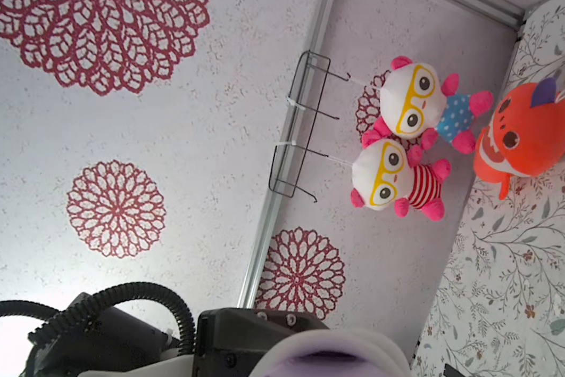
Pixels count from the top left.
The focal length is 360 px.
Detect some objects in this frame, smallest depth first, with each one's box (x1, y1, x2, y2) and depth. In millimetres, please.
- pink panda plush toy: [363, 56, 494, 162], 619 mm
- pink panda plush toy: [351, 138, 451, 222], 649 mm
- black wire hook rack: [269, 51, 353, 203], 658 mm

